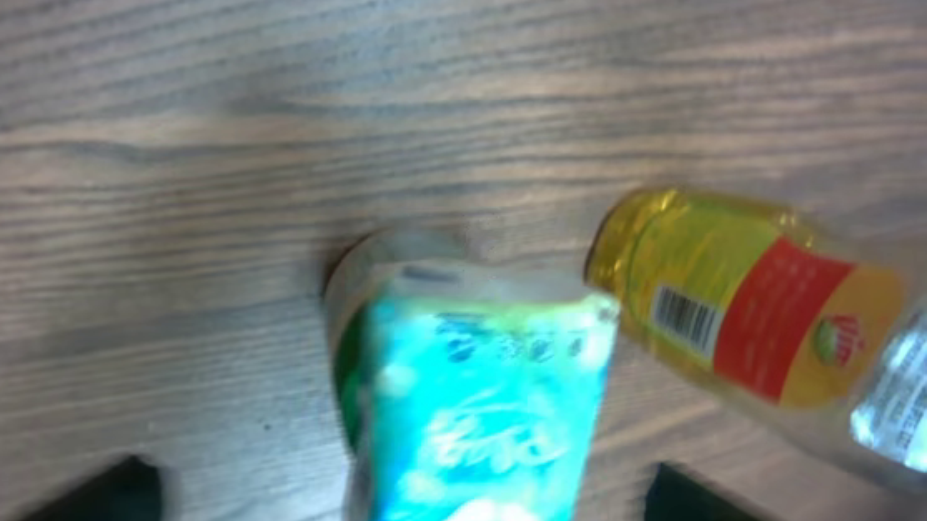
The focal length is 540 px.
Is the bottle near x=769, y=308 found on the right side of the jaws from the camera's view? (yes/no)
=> Yes
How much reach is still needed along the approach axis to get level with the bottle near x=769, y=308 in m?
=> 0.061 metres
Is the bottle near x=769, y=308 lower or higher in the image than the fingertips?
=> Higher
